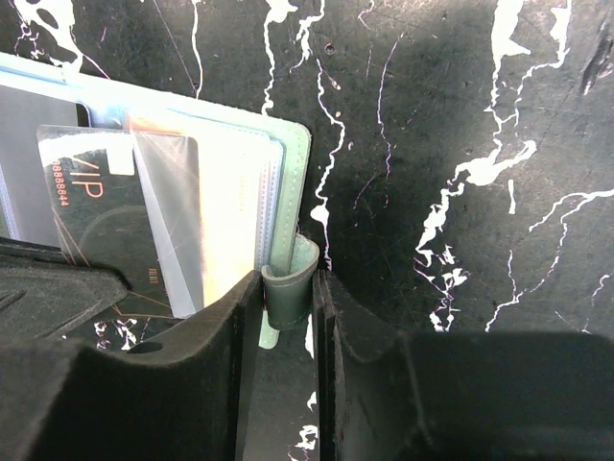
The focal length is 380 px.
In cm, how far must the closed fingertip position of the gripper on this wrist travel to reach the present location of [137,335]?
11.1

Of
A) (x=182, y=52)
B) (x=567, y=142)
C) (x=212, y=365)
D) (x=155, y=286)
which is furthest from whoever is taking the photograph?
(x=155, y=286)

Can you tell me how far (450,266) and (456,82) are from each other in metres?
0.061

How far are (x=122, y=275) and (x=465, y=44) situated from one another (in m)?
0.150

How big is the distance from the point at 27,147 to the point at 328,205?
0.447ft

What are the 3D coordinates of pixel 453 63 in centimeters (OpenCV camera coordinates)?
(4.1, -4.8, 10.6)

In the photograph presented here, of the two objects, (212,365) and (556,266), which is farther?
(556,266)

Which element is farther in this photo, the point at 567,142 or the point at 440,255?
the point at 440,255

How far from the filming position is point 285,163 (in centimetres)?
13.4

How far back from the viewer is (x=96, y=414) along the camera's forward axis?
0.035m

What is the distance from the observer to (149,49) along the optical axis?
0.437 feet

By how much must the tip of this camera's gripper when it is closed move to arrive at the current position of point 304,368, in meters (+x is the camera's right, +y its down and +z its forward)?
(0.007, 0.046, 0.028)

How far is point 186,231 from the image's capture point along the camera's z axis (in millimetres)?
148

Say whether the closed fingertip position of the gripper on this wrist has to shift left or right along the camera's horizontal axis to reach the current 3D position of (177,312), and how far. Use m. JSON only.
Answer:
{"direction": "left", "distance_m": 0.049}

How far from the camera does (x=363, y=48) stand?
4.40 inches

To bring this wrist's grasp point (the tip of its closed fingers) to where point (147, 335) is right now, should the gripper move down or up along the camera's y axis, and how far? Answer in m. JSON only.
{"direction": "down", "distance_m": 0.039}

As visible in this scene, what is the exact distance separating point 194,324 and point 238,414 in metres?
0.024

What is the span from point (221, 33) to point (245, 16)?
0.033ft

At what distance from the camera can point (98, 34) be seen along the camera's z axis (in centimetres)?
13.7

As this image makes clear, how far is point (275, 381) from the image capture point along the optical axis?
0.188 m

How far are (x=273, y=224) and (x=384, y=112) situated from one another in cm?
5.7

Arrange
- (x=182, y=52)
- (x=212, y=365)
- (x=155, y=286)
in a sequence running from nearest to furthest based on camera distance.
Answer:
(x=212, y=365) < (x=182, y=52) < (x=155, y=286)

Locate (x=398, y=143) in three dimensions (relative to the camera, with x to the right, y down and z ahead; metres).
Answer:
(0.029, -0.029, 0.120)

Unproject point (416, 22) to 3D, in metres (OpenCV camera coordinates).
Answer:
(0.030, -0.059, 0.104)

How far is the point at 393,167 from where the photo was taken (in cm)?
12.4

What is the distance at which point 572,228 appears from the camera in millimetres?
115

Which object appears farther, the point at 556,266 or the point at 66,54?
the point at 66,54
